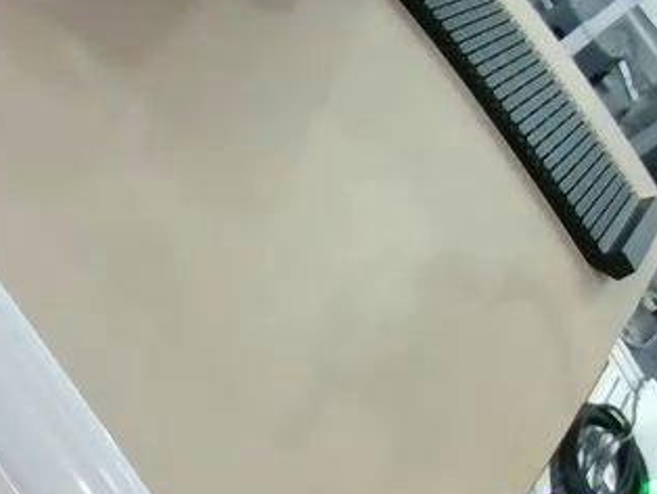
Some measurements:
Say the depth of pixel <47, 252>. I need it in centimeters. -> approx. 45.8 centimeters
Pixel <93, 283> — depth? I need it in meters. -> approx. 0.469 meters
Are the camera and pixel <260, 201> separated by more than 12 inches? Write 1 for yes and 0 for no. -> 1
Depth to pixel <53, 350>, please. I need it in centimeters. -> approx. 43.4 centimeters
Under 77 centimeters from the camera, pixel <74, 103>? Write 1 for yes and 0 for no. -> 1
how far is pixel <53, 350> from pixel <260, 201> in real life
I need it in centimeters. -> approx. 21.2 centimeters
